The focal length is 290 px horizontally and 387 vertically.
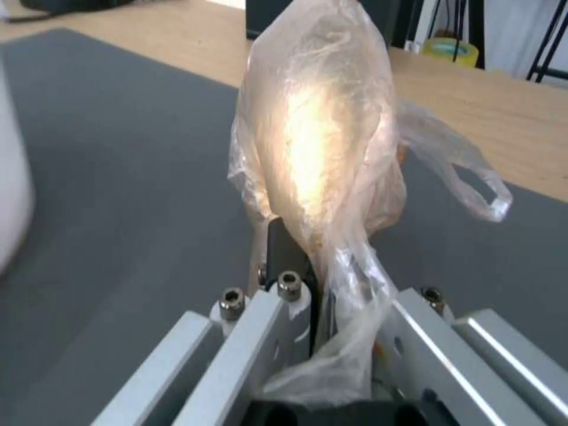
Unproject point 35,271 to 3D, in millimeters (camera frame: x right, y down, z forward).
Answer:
(-152, 27, 174)

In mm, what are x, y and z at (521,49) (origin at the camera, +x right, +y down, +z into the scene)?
(1733, -894, 2092)

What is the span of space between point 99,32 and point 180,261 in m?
0.380

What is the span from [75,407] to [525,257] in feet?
0.914

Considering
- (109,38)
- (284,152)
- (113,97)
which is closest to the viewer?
(284,152)

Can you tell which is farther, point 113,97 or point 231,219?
point 113,97

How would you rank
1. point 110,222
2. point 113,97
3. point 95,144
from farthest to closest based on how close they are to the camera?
point 113,97 > point 95,144 > point 110,222

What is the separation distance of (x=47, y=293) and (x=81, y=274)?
18mm

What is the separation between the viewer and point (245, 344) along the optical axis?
0.072 metres

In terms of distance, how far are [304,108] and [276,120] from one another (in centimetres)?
1.4

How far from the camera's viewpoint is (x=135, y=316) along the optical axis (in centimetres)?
16.2

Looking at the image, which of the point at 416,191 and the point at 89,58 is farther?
the point at 89,58

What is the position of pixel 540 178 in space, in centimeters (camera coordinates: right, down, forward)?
(23.1, -2.3, 25.9)

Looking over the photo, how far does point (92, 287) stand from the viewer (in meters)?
0.171

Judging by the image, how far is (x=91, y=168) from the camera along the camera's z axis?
23.3 cm

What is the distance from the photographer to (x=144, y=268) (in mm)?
181

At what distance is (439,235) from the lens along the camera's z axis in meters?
0.210

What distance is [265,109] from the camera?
13.3cm

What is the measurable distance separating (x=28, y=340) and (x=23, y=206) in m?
0.075

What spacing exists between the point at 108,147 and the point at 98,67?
0.141 meters

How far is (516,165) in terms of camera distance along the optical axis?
270 millimetres

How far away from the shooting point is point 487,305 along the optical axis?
17.6cm

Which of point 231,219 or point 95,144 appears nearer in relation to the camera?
point 231,219
